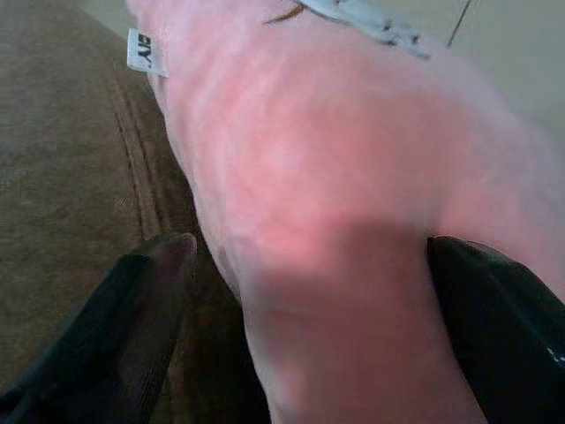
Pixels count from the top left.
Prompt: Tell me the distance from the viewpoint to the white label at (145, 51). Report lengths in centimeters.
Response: ~17.6 cm

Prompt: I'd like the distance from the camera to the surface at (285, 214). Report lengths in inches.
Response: ~3.9 in

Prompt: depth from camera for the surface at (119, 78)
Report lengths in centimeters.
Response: ~21.4 cm

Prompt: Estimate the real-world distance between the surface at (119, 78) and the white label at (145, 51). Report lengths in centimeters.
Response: ~4.8 cm

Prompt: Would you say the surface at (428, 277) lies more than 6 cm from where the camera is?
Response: yes

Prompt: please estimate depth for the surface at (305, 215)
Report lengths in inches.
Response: ~3.8 in

